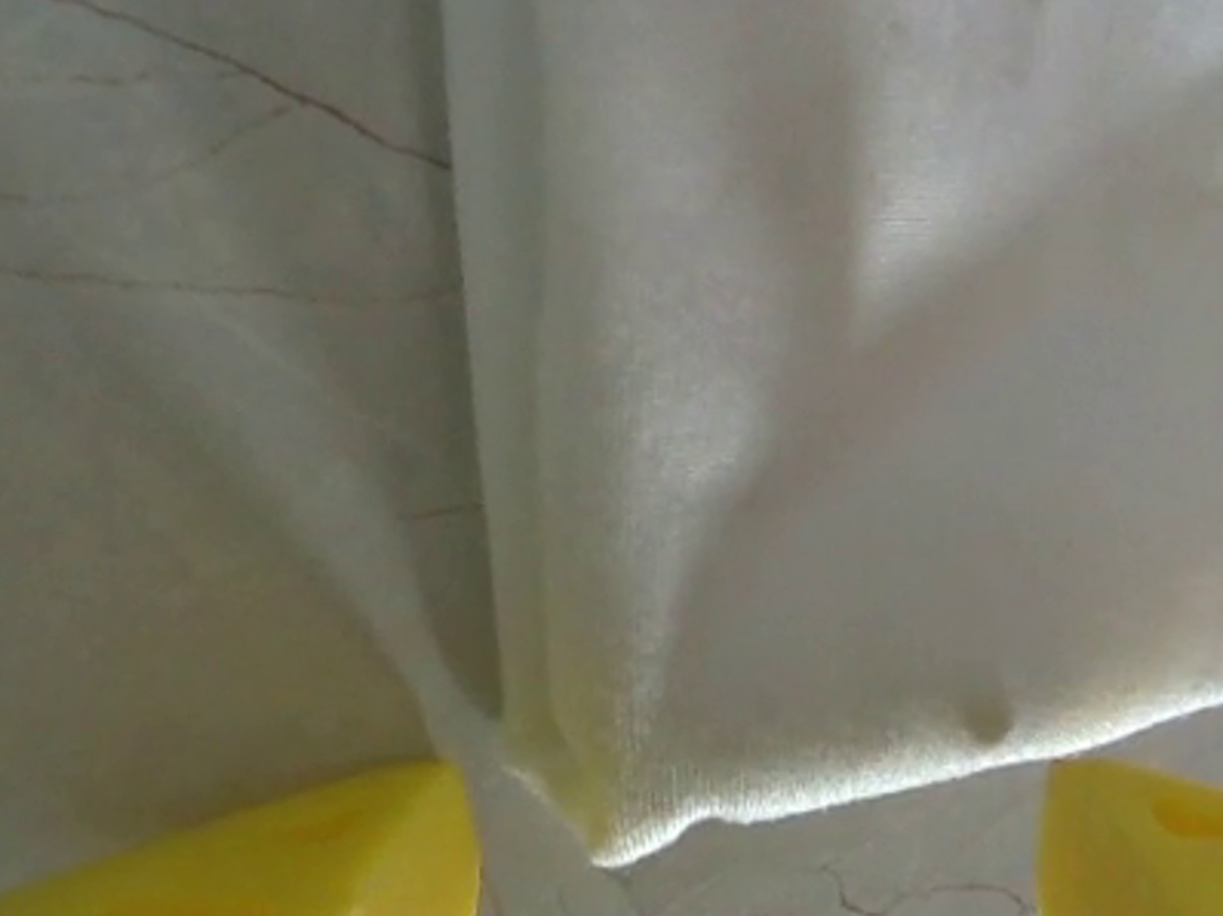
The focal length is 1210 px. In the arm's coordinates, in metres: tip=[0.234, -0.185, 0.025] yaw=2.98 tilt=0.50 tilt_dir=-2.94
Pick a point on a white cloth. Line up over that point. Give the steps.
White cloth: at (1098, 118)
Spot straight below the gripper: (751, 823)
Error right in the picture ≈ 0.033 m
Error up in the picture ≈ 0.052 m
Picture right, in the arm's axes = (cos(yaw), sin(yaw)) = (cos(2.98), sin(2.98)) = (-0.987, 0.161)
Picture up, in the arm's axes = (-sin(yaw), cos(yaw)) = (-0.161, -0.987)
Move = error right × picture right + error up × picture up = 0.033 × (-0.987, 0.161) + 0.052 × (-0.161, -0.987) = (-0.041, -0.046) m
New position = tip + move = (0.234, -0.185) + (-0.041, -0.046) = (0.193, -0.231) m
Distance to move = √((-0.041)² + (-0.046)²) = 0.062 m
Lined up before moving (within 0.02 m)? 0.062 ≥ 0.02, so no
